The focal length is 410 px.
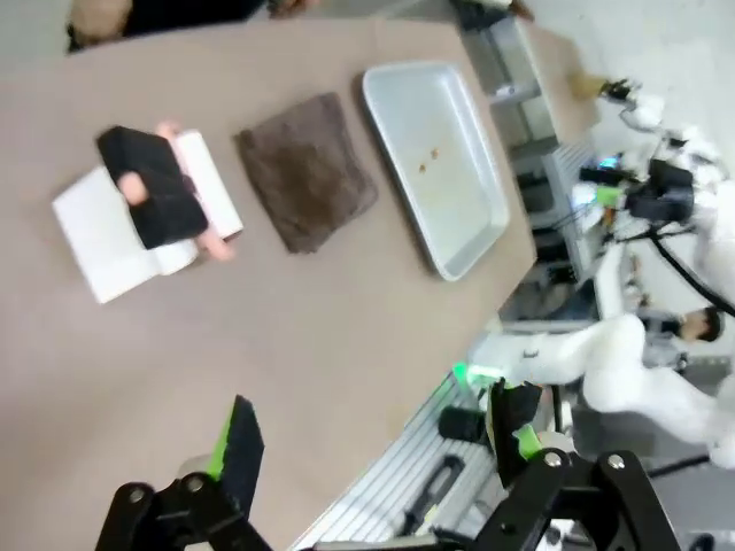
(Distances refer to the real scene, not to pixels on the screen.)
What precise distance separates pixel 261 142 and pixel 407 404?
1.341ft

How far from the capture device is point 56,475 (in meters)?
0.27

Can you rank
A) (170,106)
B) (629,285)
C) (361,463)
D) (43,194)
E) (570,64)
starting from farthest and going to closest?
(629,285)
(570,64)
(361,463)
(170,106)
(43,194)

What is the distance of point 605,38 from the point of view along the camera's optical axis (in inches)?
98.34

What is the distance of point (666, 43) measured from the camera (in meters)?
2.20

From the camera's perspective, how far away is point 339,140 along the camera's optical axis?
1.684ft

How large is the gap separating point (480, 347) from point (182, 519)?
0.91 metres

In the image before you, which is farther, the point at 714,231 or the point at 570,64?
the point at 570,64

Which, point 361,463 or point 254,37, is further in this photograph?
point 361,463

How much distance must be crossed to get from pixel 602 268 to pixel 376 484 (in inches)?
67.44

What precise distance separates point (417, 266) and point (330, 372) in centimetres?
22.6

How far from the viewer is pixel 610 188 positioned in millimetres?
478

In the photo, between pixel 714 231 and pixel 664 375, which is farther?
pixel 664 375

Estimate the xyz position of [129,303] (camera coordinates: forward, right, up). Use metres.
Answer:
(0.334, -0.225, -0.006)

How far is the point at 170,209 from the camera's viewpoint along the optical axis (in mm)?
230

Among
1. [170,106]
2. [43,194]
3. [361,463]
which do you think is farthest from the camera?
[361,463]

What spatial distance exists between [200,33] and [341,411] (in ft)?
1.62

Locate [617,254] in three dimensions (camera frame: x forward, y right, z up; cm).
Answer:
(213.4, 141.2, 24.9)

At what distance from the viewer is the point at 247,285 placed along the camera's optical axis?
0.43 m

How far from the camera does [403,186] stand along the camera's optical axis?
580mm

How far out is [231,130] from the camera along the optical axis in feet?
1.37

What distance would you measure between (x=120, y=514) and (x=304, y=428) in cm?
39.8

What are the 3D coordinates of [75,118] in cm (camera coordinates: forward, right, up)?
(29.2, -28.1, 16.7)
